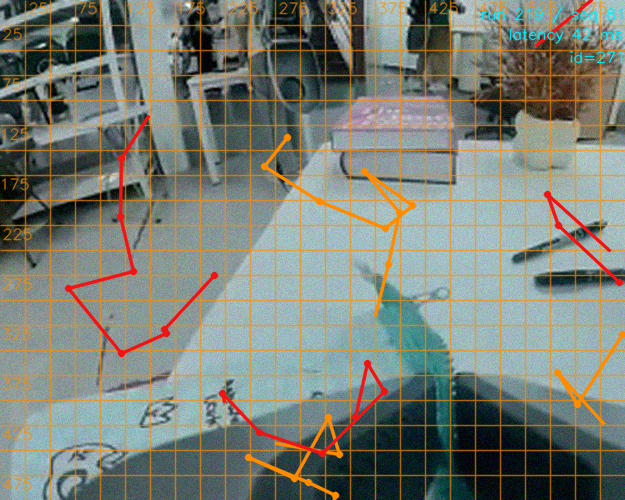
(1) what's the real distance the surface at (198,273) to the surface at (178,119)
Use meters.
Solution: Roughly 1.64m
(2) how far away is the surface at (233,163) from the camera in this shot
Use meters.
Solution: Roughly 2.89m
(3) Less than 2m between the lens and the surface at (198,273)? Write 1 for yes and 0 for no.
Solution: 1
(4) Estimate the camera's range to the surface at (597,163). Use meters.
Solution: Roughly 0.40m
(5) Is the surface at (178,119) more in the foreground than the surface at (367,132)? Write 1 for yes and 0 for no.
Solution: 0
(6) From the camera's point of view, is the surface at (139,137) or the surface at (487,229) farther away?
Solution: The surface at (139,137)
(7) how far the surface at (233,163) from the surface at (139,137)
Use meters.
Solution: Roughly 0.79m
